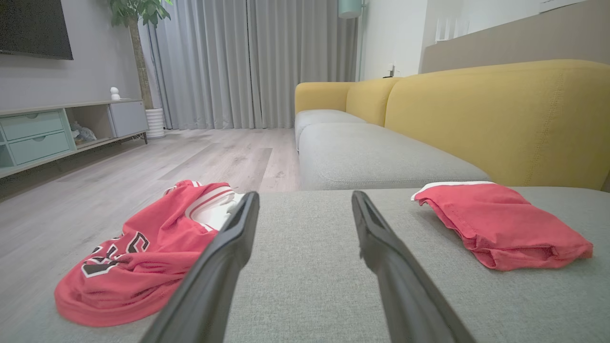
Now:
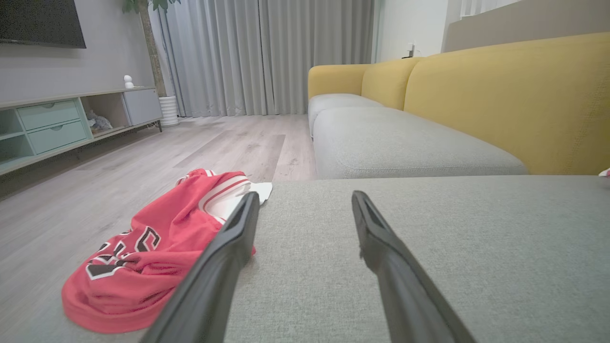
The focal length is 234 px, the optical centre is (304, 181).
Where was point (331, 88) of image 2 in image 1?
[317, 104]
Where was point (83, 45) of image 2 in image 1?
[70, 57]
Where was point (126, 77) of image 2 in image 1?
[112, 89]
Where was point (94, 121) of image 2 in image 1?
[78, 132]
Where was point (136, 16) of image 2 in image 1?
[125, 30]
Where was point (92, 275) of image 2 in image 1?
[87, 273]
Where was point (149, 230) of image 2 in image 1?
[139, 235]
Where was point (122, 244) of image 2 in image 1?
[114, 247]
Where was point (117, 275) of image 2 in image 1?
[111, 272]
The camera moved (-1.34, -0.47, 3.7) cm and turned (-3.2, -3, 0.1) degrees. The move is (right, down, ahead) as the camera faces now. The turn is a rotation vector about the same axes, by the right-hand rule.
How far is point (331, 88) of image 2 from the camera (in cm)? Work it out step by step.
Same point in image 1: (317, 104)
Lens distortion: small
With the camera's turn undone = (317, 104) rotated by (3.2, 3, -0.1) degrees = (330, 89)
Parallax in x = 330 − 331 = -1 px, too small to triangulate
Depth by eye ≈ 273.8 cm
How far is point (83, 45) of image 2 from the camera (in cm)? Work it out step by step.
Same point in image 1: (70, 57)
Lens distortion: too large to triangulate
Depth by eye ≈ 192.0 cm
